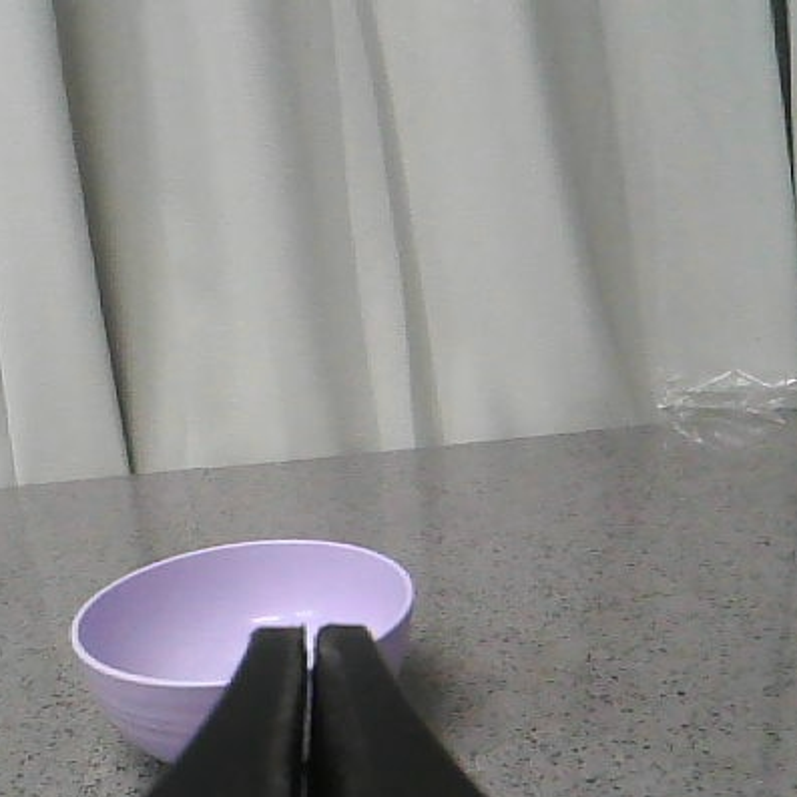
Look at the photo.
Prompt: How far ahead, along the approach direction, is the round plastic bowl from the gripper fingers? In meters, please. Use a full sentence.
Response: The along-axis distance from the fingertips to the round plastic bowl works out to 0.271 m.

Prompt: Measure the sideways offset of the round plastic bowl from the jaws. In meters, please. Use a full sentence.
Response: The off-center distance of the round plastic bowl from the gripper centerline is 0.063 m left.

